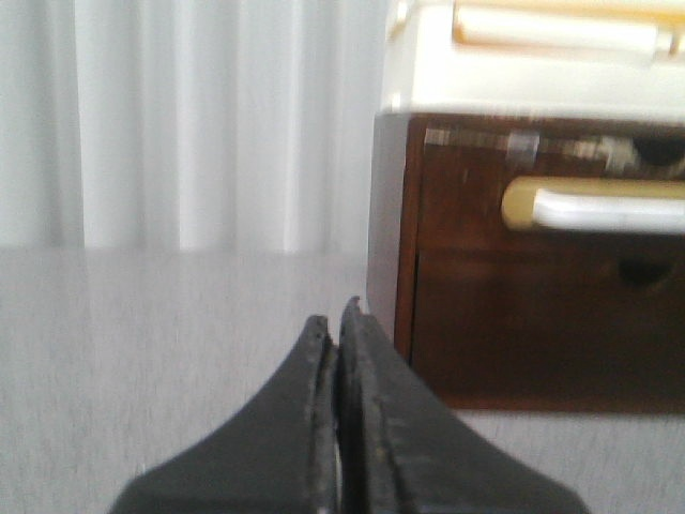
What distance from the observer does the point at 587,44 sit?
340 mm

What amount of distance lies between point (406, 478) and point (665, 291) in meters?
0.38

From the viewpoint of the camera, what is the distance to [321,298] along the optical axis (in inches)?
24.49

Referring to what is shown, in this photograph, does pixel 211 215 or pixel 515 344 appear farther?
pixel 211 215

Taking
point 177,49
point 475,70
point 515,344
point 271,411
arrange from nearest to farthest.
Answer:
point 271,411, point 475,70, point 515,344, point 177,49

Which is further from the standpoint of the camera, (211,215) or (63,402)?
(211,215)

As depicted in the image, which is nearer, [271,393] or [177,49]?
[271,393]

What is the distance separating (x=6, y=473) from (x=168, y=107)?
0.56 m

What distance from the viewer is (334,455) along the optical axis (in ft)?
0.26

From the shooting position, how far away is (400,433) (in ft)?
0.23

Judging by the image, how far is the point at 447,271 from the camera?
36.7cm

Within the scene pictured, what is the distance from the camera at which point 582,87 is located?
1.135ft

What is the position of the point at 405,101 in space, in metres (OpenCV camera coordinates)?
(0.045, -0.096, 0.382)

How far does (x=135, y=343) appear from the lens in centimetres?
48.4

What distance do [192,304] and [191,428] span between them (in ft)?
0.81

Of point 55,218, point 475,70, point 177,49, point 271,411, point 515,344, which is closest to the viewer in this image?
point 271,411

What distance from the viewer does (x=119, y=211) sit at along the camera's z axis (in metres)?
0.79

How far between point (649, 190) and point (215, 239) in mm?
607

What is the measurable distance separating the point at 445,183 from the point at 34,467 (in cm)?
30.7

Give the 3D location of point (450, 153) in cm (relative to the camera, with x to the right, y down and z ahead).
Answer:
(7.1, -5.3, 34.8)

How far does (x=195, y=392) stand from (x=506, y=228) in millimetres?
259

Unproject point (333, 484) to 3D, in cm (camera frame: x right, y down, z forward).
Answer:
(-0.1, 3.4, 7.1)

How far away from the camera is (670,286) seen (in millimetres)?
372
